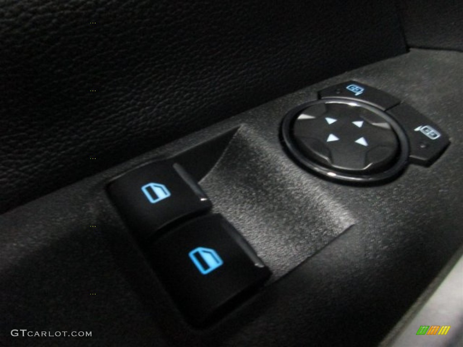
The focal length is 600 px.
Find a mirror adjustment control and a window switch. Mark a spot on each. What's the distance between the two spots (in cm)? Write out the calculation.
Mirror adjustment control: pixel (346, 140), depth ≈ 17.5 cm
Window switch: pixel (206, 268), depth ≈ 14.2 cm
Difference across the image ≈ 5.0 cm
Depth difference = 17.5 − 14.2 = 3.3 cm
Straight-line distance = √(difference across the image² + depth difference²) = √(5.0² + 3.3²) = 6.0 cm
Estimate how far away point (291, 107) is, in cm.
19.0
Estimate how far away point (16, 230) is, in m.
0.15
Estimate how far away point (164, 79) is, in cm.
16.5
